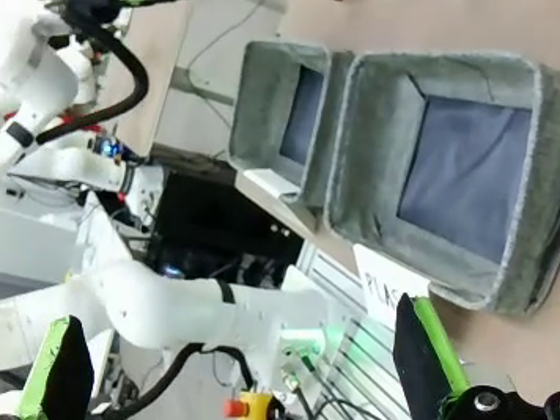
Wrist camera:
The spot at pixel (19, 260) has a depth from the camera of 537.1 cm.
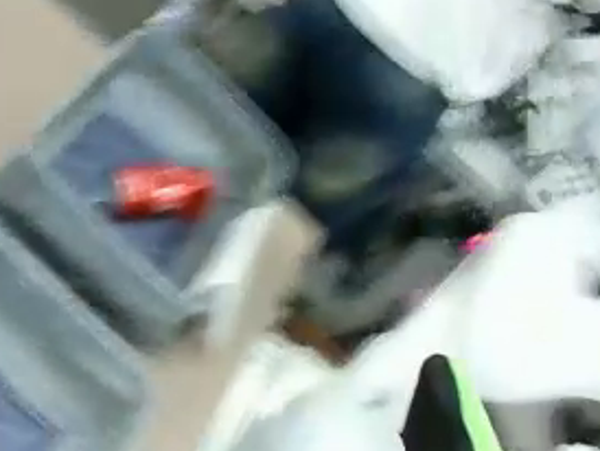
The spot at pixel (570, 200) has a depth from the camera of 191.9 cm.
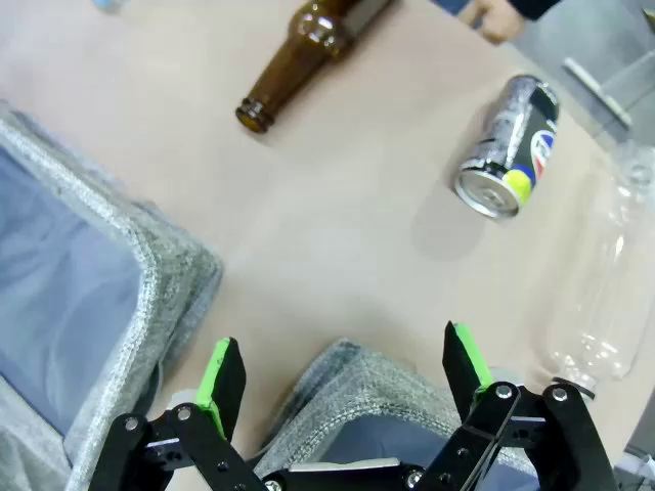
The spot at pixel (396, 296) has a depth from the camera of 25.8 cm.
